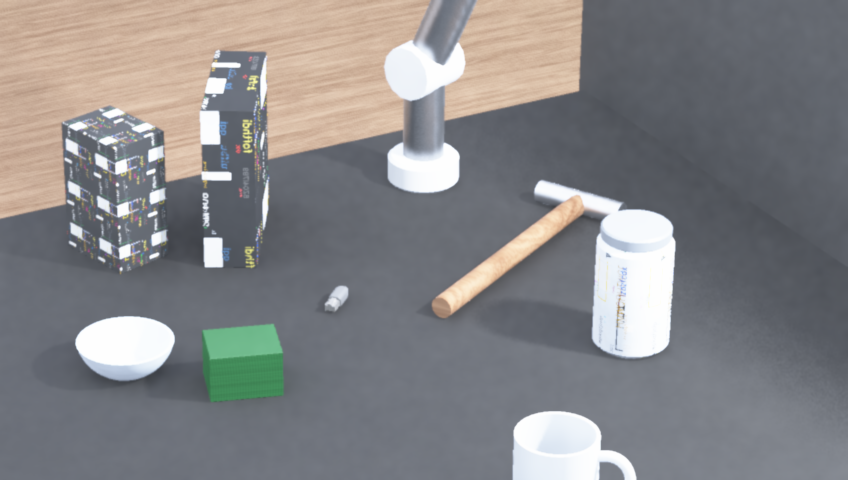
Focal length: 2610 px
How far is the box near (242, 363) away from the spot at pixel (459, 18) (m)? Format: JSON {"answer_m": 0.56}
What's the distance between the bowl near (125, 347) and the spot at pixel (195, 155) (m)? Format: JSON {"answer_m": 1.91}
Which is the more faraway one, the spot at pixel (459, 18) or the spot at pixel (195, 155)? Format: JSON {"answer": "spot at pixel (195, 155)"}
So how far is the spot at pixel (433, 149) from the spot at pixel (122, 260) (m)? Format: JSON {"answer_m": 0.42}
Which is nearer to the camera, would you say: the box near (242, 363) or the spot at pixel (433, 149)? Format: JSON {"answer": "box near (242, 363)"}
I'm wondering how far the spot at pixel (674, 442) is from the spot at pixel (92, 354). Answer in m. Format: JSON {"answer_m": 0.62}
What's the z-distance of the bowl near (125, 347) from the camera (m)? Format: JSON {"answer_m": 2.77}
